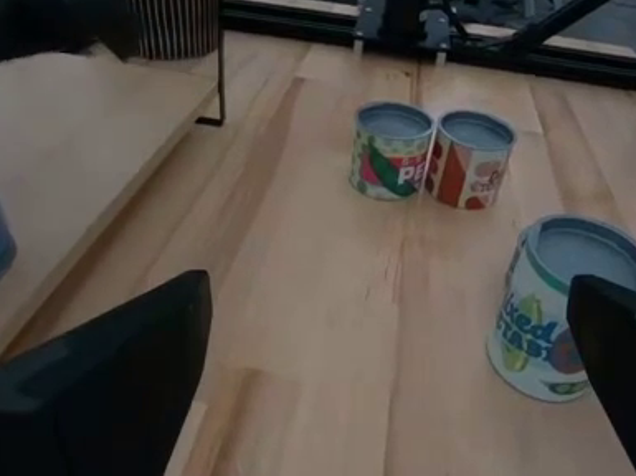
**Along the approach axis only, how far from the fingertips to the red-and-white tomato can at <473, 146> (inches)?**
11.9 in.

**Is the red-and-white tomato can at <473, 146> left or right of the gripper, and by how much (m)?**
Right 0.080 m.

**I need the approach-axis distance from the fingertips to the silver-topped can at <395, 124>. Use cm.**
33.7 cm.

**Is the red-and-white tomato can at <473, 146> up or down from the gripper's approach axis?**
Down.

